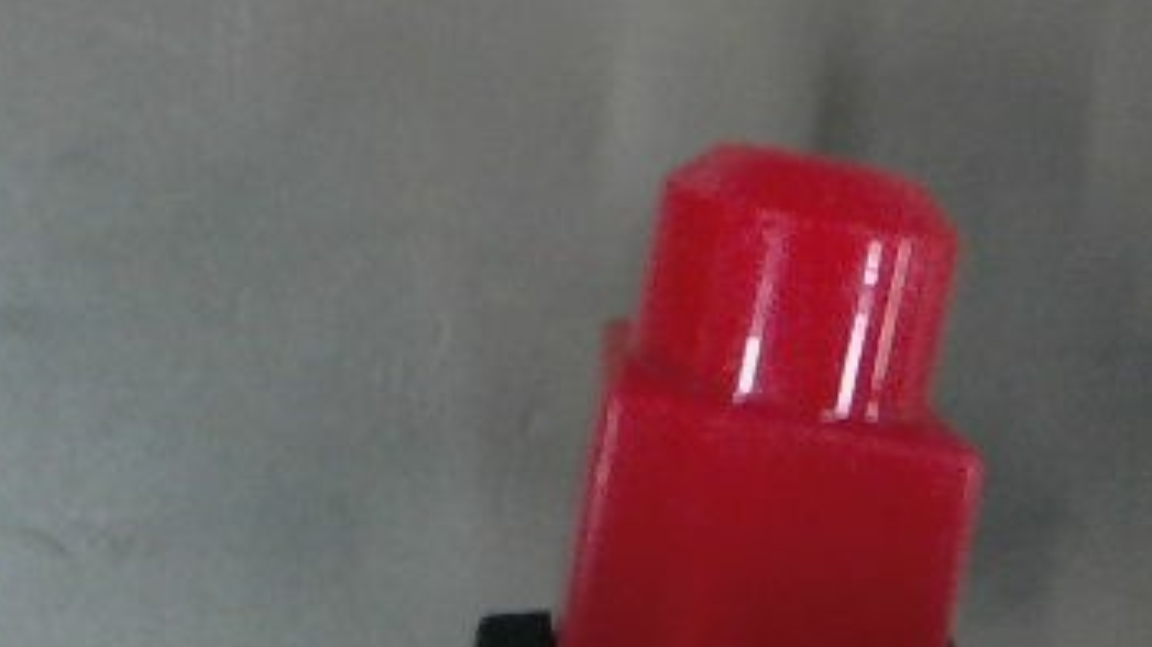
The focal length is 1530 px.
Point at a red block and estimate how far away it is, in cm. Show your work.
Location: (780, 493)
Edges: (589, 481), (966, 546)
Apparent size = √((966 - 589)² + (546 - 481)²) = 383 px
True size ≈ 3.2 cm
Depth = focal length × true size / apparent size = 1530 × 3.2 / 383 = 12.8 cm
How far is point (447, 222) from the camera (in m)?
0.174
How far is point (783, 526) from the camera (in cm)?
12.6
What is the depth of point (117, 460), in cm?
17.5
